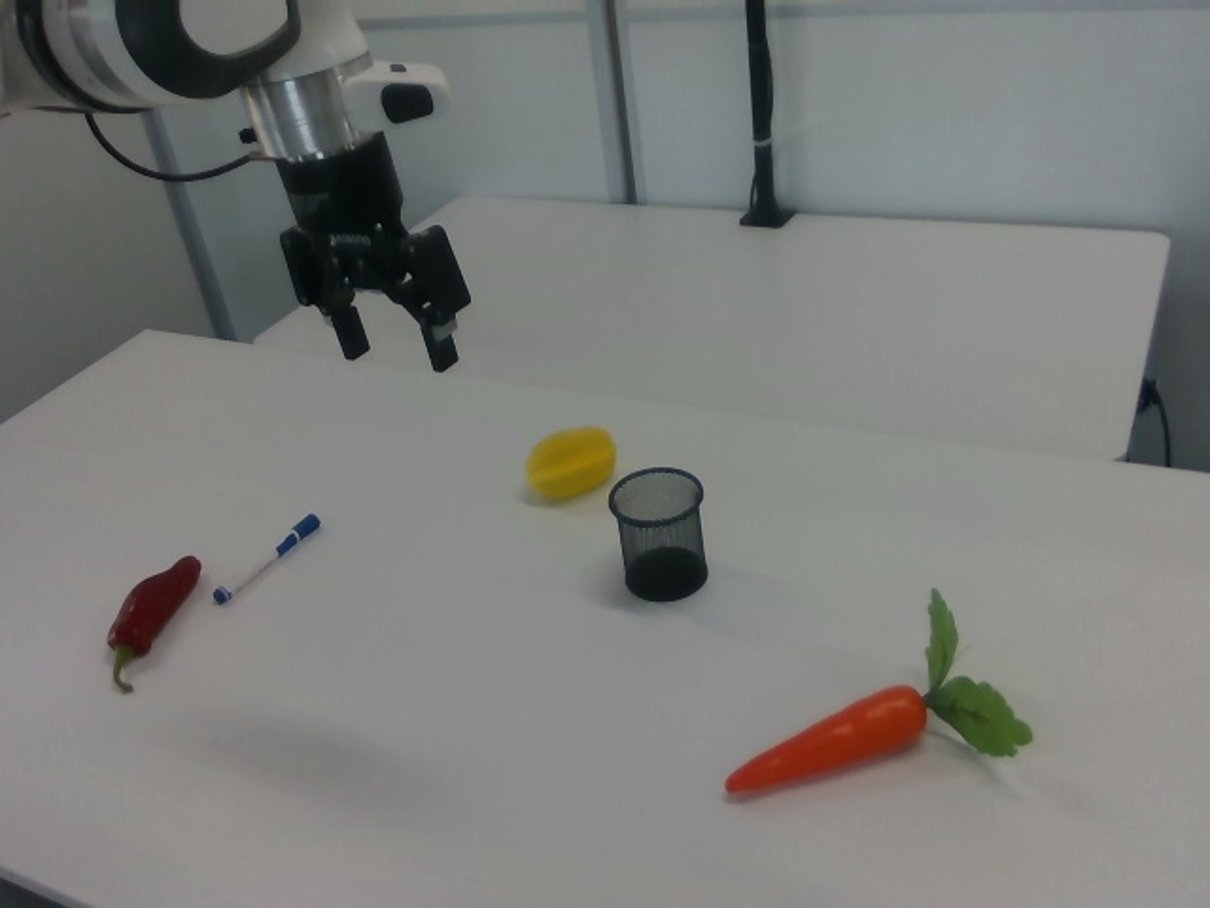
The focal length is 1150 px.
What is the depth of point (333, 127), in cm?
72.9
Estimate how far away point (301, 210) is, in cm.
76.9
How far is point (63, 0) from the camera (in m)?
0.64
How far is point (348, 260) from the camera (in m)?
0.81
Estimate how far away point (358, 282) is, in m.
0.82
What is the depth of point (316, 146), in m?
0.73
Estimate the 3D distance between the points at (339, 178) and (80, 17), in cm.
17.6
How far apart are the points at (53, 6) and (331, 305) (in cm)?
27.1
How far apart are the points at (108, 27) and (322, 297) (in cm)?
26.3
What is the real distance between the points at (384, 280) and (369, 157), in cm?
8.3
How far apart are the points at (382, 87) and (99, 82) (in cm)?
16.7
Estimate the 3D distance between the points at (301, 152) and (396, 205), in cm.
7.5
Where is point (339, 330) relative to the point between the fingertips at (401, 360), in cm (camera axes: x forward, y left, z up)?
0.5, 4.8, 2.3
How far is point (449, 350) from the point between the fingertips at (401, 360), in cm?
5.8
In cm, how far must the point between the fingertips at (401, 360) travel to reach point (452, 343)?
5.9
